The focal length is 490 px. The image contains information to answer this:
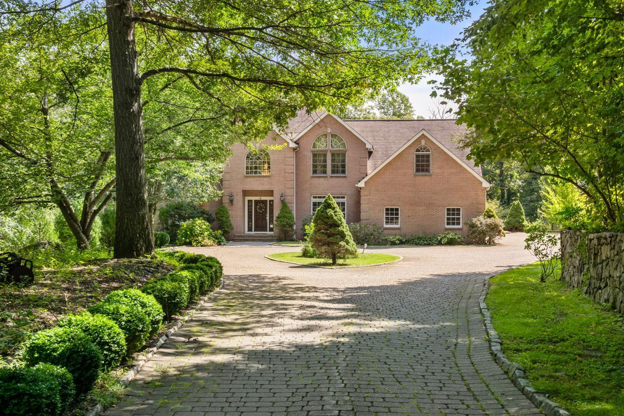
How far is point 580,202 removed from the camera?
13.0 metres

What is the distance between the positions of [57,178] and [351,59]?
855 cm

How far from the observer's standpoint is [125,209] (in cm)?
1139

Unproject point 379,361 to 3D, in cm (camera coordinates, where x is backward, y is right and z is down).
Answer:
(-629, 87, 198)

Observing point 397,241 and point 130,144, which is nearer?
point 130,144

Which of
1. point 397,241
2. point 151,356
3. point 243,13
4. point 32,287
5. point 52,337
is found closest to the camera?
point 52,337

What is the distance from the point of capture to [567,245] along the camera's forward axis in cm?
1159

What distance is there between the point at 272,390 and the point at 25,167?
11148 mm

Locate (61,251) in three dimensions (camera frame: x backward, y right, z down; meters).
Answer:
(-13.75, -6.94, 1.21)

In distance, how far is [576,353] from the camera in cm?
607

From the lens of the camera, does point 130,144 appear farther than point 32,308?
Yes

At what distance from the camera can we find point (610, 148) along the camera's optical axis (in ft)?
23.2

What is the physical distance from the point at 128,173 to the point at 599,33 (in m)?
9.60

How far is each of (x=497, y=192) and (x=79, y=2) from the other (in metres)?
41.0

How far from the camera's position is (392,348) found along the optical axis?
700 cm

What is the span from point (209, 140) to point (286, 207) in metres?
14.9

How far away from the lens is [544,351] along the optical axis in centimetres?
623

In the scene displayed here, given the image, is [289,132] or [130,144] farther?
[289,132]

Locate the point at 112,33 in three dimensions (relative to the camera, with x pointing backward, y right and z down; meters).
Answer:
(-11.26, -4.56, -3.99)

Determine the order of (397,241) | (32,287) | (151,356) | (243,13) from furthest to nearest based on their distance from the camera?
(397,241) → (243,13) → (32,287) → (151,356)

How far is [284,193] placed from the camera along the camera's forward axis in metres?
31.7

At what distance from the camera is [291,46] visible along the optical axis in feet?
37.1

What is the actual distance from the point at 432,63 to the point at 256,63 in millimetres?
4580
